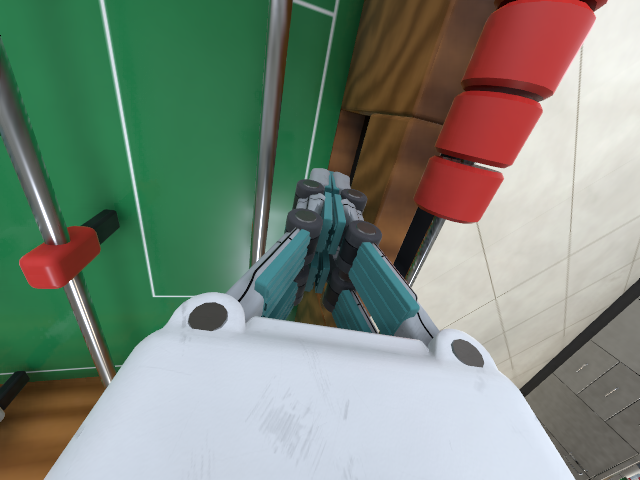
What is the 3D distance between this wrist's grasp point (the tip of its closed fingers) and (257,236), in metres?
0.083

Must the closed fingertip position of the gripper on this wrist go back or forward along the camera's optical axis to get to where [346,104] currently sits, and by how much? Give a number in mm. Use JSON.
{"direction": "forward", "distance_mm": 84}

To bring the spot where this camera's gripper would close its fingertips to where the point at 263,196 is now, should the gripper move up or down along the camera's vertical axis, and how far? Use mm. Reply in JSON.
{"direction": "up", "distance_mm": 20}

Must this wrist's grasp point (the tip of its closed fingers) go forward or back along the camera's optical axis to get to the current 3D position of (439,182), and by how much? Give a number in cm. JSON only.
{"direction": "back", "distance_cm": 4.1}

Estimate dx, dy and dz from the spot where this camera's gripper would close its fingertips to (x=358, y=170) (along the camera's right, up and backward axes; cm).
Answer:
(3.1, 4.3, -4.6)

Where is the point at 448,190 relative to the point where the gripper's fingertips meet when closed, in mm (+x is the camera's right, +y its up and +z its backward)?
(56, 7, 43)

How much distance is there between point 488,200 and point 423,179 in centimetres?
3.0

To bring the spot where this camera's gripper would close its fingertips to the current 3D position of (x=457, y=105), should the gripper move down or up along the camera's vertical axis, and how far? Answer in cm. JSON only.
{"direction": "up", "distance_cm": 4.2}

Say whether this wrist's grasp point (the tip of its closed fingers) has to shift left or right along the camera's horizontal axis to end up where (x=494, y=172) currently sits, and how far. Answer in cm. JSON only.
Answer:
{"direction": "right", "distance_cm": 7.3}

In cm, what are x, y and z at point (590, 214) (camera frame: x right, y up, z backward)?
(186.9, 17.6, -160.0)

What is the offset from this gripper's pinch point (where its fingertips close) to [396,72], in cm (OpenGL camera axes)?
(4.8, 9.2, -0.1)

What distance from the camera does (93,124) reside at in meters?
0.211

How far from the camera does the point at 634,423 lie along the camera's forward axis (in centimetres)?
216.7

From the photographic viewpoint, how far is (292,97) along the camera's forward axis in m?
0.233

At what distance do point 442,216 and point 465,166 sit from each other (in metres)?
0.023

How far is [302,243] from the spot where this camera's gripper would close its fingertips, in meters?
0.068

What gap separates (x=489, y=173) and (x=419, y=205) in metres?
0.031

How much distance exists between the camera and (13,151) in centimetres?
14.2

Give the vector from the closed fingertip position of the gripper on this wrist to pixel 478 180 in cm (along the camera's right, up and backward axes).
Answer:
(6.6, 1.0, 4.9)

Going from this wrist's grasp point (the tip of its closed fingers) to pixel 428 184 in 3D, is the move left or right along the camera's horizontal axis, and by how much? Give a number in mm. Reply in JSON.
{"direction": "right", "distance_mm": 51}
